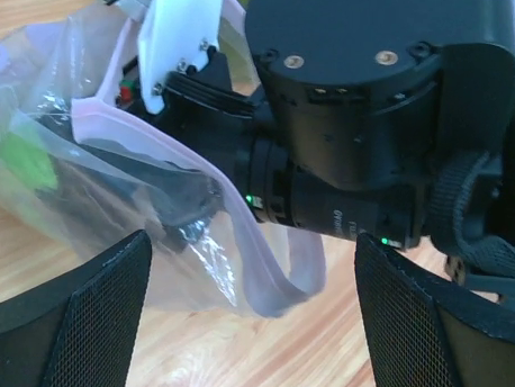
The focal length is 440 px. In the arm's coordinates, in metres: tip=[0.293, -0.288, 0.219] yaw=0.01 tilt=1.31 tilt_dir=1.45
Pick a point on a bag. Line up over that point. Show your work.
Bag: at (41, 135)
Going straight down, the gripper lands at: (122, 318)
Gap right in the image ≈ -0.073 m
Gap up in the image ≈ 0.046 m
Image right, in the arm's axes = (cos(yaw), sin(yaw)) = (cos(0.01), sin(0.01)) = (1.000, 0.010)
Image up, in the arm's axes = (-sin(yaw), cos(yaw)) = (-0.010, 1.000)
Move = gap right × image right + gap up × image up = -0.073 × (1.000, 0.010) + 0.046 × (-0.010, 1.000) = (-0.073, 0.045) m
New position = tip + move = (0.293, -0.288) + (-0.073, 0.045) = (0.220, -0.243) m
Distance to move = √((-0.073)² + 0.045²) = 0.086 m
Lined up already (within 0.02 m)? 0.086 ≥ 0.02, so no
